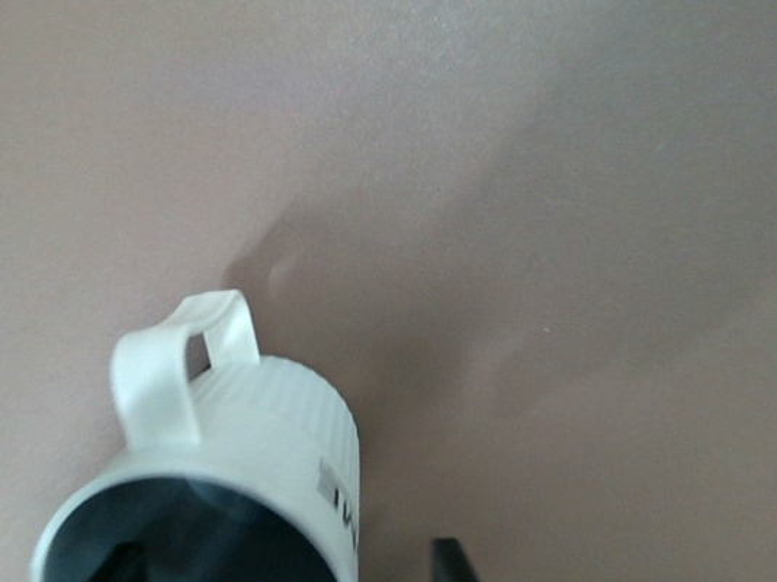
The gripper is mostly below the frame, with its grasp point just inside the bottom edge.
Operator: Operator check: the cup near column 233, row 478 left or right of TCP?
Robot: Left.
